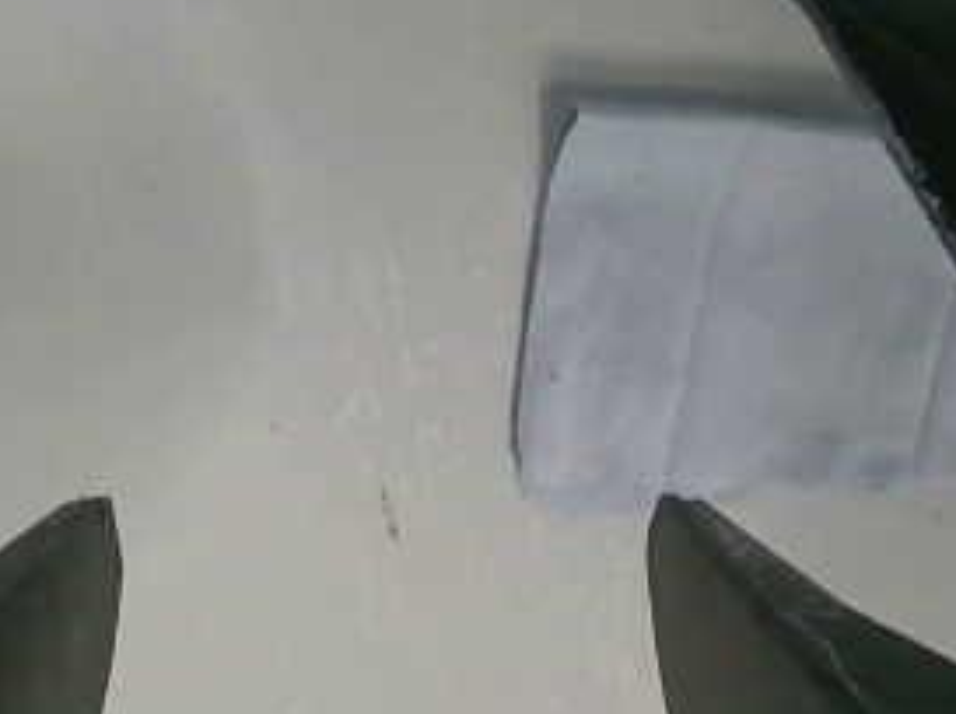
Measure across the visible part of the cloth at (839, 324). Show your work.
Physical size ~ 6.4 cm
Opposite edges: (829, 487), (853, 128)
Size in pixels = sqrt((853 - 829)**2 + (487 - 128)**2) = 360 px
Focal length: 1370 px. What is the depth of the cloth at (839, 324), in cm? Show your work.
Distance from the camera = focal length * physical size / size in pixels = 1370 * 6.4 / 360 = 24.4 cm
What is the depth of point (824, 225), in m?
0.225
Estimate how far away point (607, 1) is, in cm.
20.0
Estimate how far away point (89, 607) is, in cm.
13.9
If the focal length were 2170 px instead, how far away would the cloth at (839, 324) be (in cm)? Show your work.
Distance from the camera = focal length * physical size / size in pixels = 2170 * 6.4 / 360 = 38.6 cm
